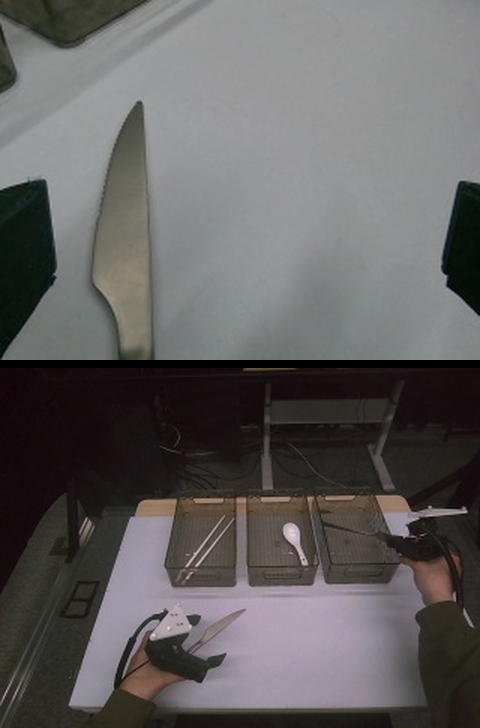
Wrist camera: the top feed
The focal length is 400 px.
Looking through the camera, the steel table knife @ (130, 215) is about 159 mm away.
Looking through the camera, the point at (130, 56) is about 224 mm away.
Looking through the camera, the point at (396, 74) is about 243 mm away.
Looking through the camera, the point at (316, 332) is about 144 mm away.
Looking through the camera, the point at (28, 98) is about 194 mm away.
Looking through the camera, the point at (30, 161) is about 171 mm away.
